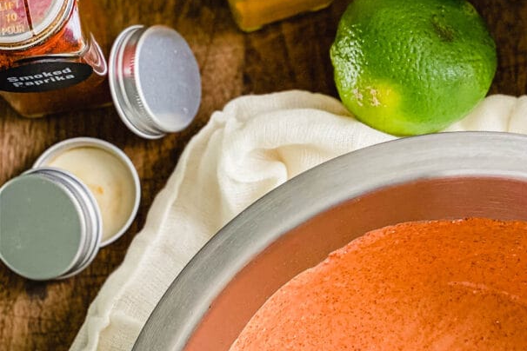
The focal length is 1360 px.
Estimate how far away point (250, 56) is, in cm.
55.4
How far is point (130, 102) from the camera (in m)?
0.527
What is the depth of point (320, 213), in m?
0.471
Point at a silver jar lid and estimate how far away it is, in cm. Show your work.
Position in the image: (154, 80)
Opposite edges: (142, 25), (165, 133)
Apparent size = √((165 − 142)² + (133 − 25)²) = 110 px
Actual size ≈ 4.3 cm
Distance from the camera = focal length × actual size / apparent size = 1360 × 4.3 / 110 = 53.2 cm
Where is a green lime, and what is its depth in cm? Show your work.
Position in the image: (411, 58)
Opposite edges: (331, 56), (495, 58)
Apparent size = √((495 − 331)² + (58 − 56)²) = 164 px
Actual size ≈ 6.1 cm
Distance from the camera = focal length × actual size / apparent size = 1360 × 6.1 / 164 = 50.6 cm
